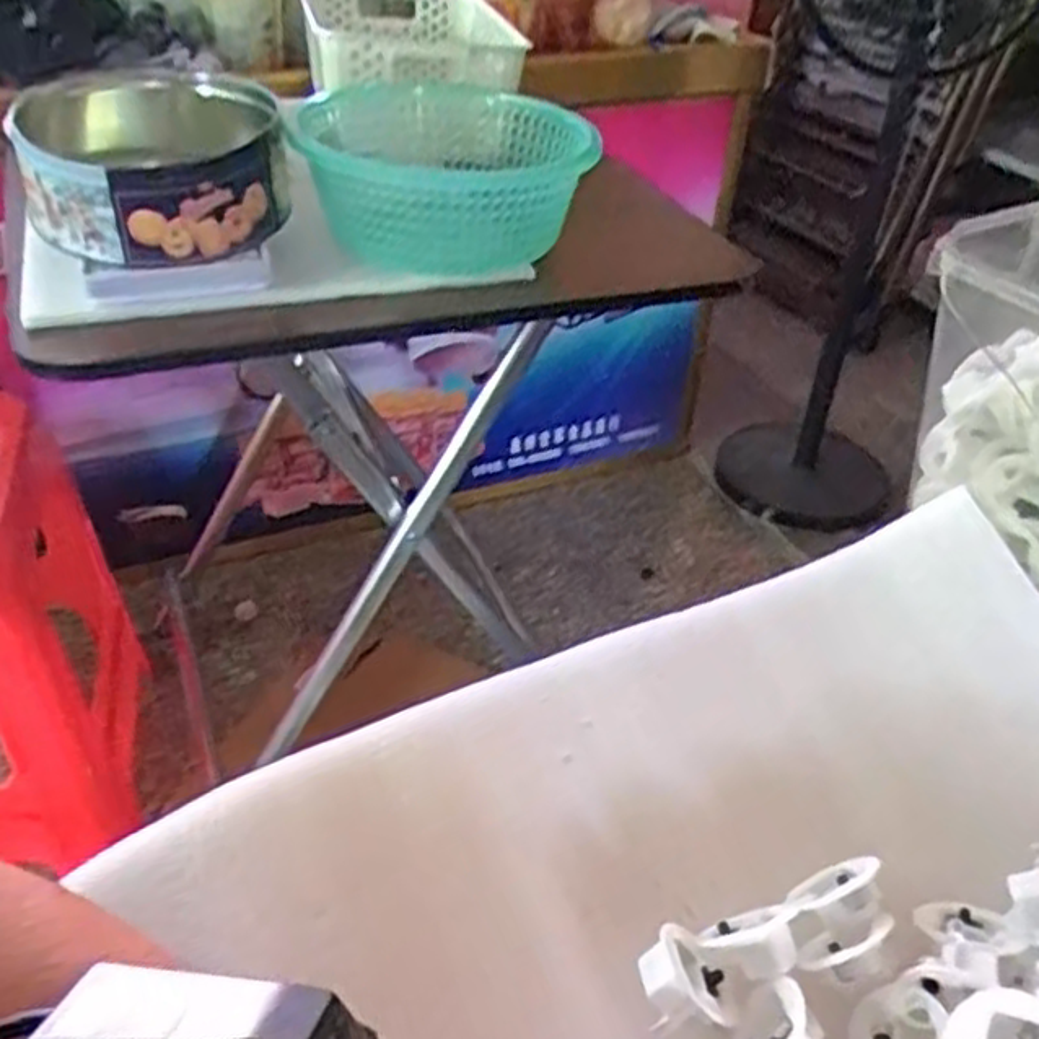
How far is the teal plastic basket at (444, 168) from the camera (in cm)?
82.1
